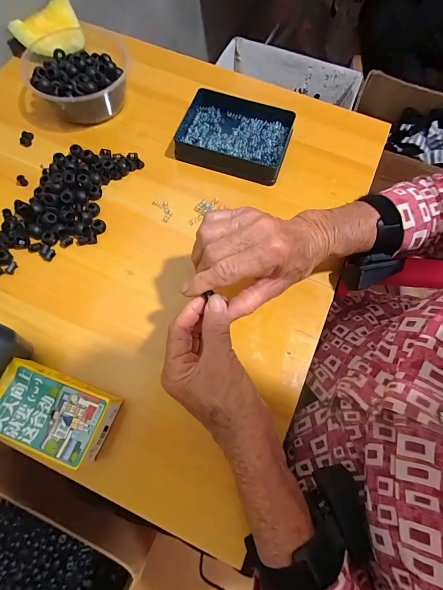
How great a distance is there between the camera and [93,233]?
0.38 metres

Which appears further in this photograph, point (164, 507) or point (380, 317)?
point (380, 317)

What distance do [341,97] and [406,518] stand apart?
105.2cm

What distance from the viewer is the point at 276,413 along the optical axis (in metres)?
0.32

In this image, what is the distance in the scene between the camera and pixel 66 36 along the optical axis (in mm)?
458

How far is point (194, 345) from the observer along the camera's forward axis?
0.28 meters

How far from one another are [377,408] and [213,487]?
0.535 ft

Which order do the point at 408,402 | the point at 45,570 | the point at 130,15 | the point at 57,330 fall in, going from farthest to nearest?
1. the point at 130,15
2. the point at 45,570
3. the point at 57,330
4. the point at 408,402

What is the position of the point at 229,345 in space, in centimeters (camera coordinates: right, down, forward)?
(0.6, 4.0, 24.1)

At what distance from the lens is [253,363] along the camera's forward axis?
0.34m

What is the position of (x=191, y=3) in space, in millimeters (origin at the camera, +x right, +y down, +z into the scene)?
(-84, -826, 861)

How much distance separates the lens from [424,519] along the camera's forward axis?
7.91 inches

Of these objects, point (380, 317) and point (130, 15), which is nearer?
point (380, 317)

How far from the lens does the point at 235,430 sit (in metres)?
0.22

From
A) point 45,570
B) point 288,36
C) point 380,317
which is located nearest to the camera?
point 380,317

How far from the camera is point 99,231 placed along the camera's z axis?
1.259ft

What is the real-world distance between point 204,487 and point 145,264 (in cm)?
24.7

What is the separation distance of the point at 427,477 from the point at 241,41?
1087 millimetres

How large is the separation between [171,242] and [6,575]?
2.595 ft

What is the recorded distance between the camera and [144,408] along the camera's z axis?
1.035 ft

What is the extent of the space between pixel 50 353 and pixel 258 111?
0.42m

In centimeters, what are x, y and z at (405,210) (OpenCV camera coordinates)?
(18.6, -8.5, 30.8)

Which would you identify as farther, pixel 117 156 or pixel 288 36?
pixel 288 36
